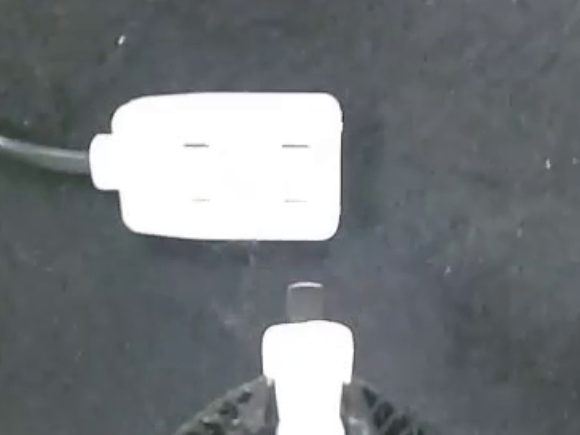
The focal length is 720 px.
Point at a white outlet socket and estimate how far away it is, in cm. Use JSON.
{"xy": [230, 166], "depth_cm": 16.1}
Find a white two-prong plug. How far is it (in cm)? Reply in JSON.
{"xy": [308, 387], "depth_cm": 12.5}
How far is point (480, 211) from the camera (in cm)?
18.1
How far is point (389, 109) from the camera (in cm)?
17.1
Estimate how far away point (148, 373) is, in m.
0.20
